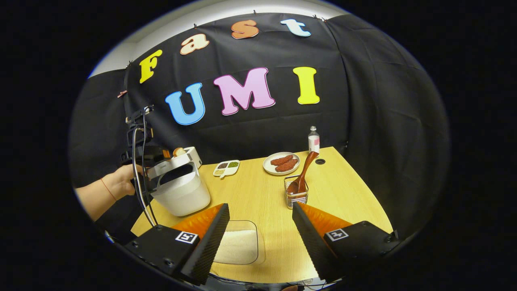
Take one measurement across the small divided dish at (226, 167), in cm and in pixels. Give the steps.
Real size ≈ 17.5 cm
Edge pixels: (212, 172), (239, 164)
Size in pixels = √((239 − 212)² + (172 − 164)²) = 28 px
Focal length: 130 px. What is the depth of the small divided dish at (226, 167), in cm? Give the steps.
Distance = focal length × real size / size in pixels = 130 × 17.5 / 28 = 81.2 cm
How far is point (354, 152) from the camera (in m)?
0.84
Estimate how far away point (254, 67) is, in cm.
68.3
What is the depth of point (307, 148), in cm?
93.5
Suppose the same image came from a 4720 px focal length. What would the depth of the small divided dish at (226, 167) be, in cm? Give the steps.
Distance = focal length × real size / size in pixels = 4720 × 17.5 / 28 = 2950.0 cm
